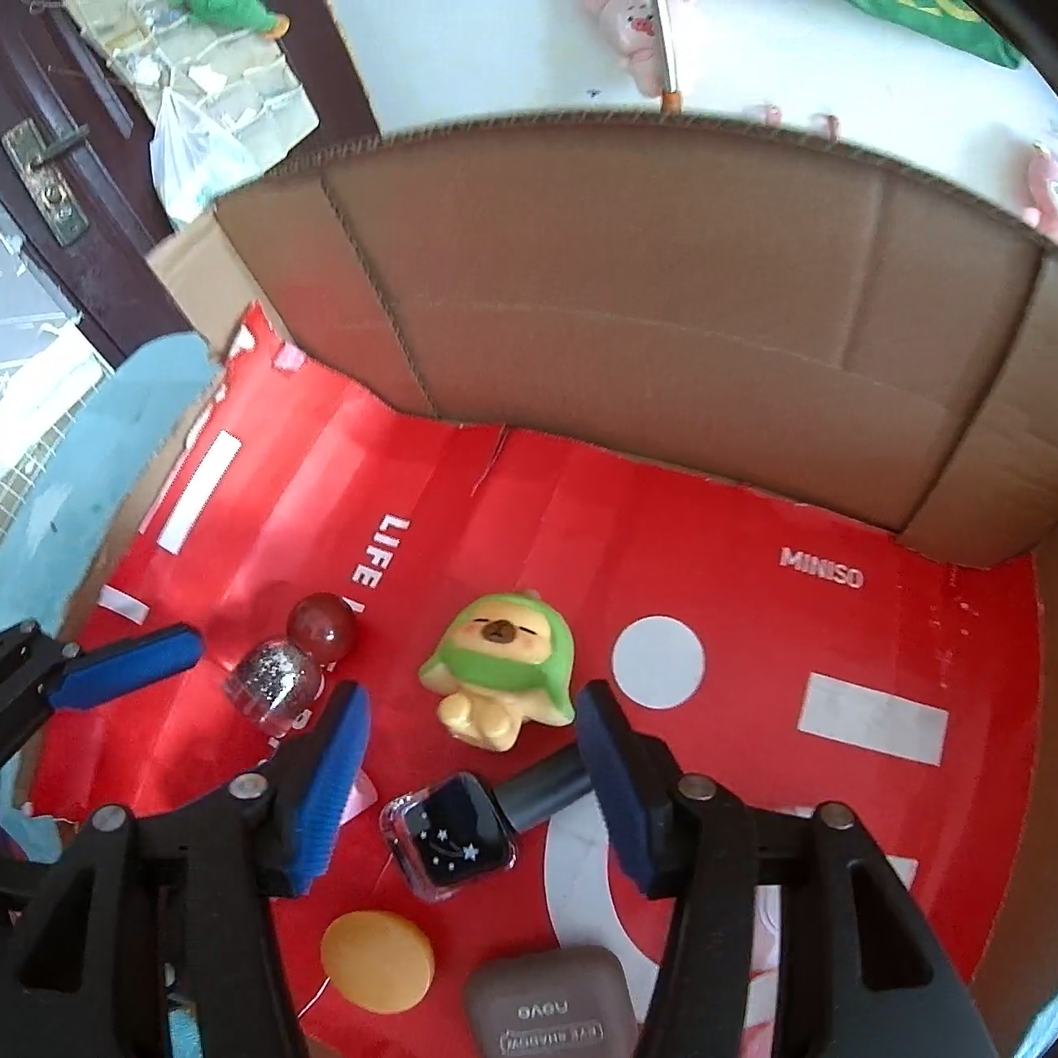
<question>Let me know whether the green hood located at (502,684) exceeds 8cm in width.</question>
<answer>nope</answer>
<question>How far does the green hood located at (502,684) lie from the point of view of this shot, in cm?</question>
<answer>13.1</answer>
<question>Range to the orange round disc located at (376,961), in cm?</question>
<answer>11.4</answer>
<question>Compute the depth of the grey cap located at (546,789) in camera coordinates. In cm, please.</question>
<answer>12.9</answer>
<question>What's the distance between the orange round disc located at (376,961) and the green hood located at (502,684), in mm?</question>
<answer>97</answer>
